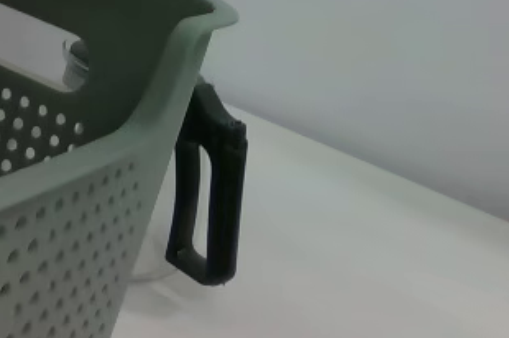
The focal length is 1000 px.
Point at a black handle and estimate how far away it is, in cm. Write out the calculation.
Location: (210, 128)
Endpoints: (199, 282), (216, 94)
Span in the image = √((216 - 199)² + (282 - 94)²) = 189 px
Actual span ≈ 10.5 cm
Distance from the camera = focal length · actual span / span in the image = 1000 · 10.5 / 189 = 55.6 cm
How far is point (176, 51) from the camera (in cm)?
33.7
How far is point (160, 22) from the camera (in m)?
0.42
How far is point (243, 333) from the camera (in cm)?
55.8
